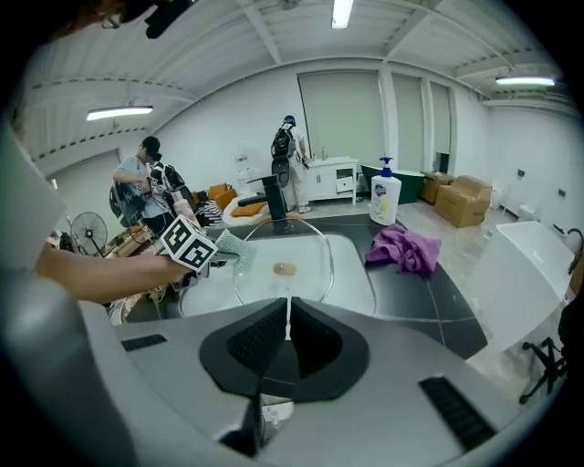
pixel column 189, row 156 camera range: 265.9 centimetres
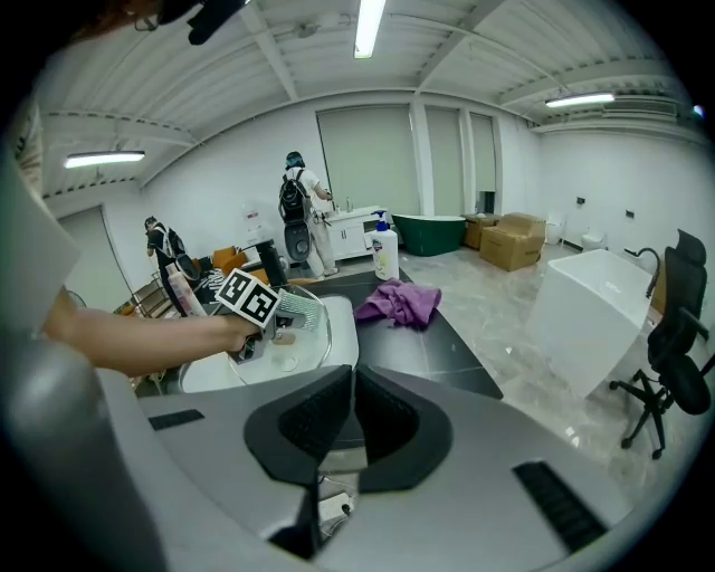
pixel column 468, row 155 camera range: 229.2 centimetres
